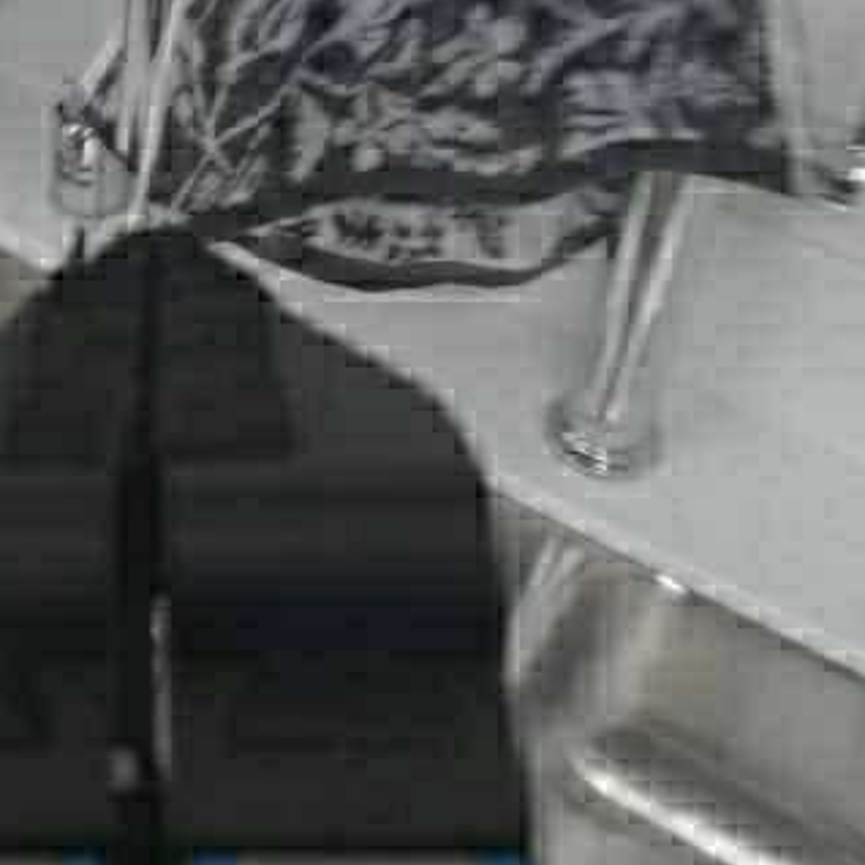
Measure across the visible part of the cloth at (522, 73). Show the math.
Real size ≈ 20.9 cm
Endpoints: (153, 80), (786, 69)
Size in the image = √((786 - 153)² + (80 - 69)²) = 633 px
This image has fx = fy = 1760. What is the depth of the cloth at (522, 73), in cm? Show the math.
Distance = focal length × real size / size in the image = 1760 × 20.9 / 633 = 58.1 cm
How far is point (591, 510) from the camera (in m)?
0.719
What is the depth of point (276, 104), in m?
0.607
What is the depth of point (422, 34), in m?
0.596
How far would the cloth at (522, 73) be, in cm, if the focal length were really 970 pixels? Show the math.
Distance = focal length × real size / size in the image = 970 × 20.9 / 633 = 32.0 cm
